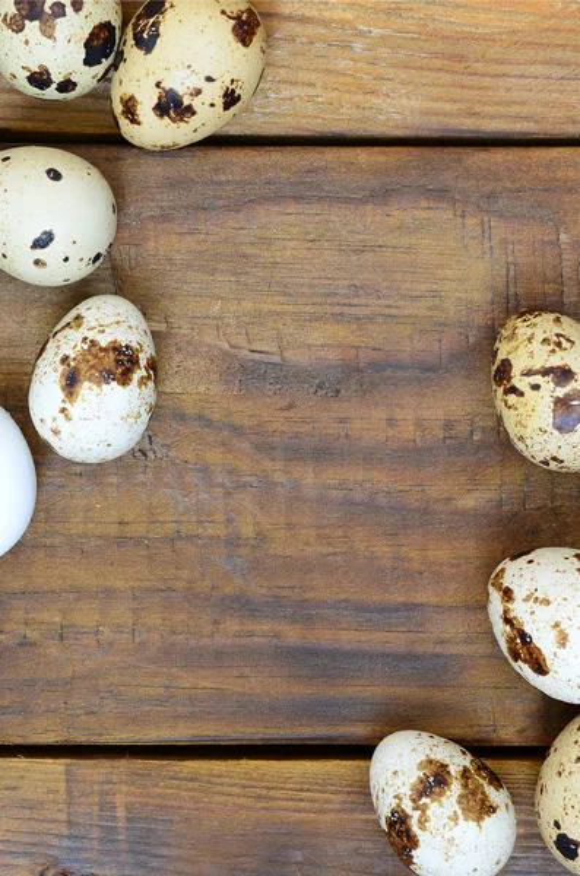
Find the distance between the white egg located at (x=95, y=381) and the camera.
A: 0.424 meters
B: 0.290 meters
B
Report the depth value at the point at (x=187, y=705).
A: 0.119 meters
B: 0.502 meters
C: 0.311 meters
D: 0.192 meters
C
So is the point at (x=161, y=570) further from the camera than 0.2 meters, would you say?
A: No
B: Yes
B
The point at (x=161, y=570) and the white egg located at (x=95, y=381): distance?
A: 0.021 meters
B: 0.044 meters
B
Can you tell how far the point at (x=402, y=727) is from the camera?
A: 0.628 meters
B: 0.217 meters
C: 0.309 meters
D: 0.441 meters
C
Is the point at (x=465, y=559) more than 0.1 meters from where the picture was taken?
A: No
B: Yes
B
